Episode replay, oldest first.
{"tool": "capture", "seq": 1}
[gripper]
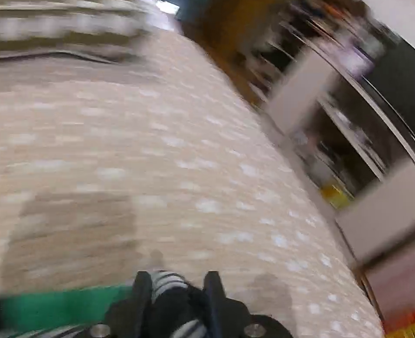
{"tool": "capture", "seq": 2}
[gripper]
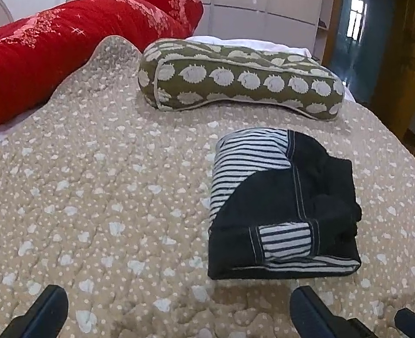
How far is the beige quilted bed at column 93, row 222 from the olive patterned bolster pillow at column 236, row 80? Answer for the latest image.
Best guess: 339 mm.
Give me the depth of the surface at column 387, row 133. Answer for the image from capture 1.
It's roughly 1354 mm from the lens.
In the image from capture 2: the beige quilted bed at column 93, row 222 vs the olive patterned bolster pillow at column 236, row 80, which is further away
It would be the olive patterned bolster pillow.
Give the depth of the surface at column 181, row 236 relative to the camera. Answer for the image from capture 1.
It's about 230 mm away.
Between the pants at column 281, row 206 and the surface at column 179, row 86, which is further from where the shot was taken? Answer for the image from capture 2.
Farther: the surface at column 179, row 86
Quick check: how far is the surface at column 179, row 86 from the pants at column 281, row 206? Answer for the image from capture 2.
Estimated: 294 mm.
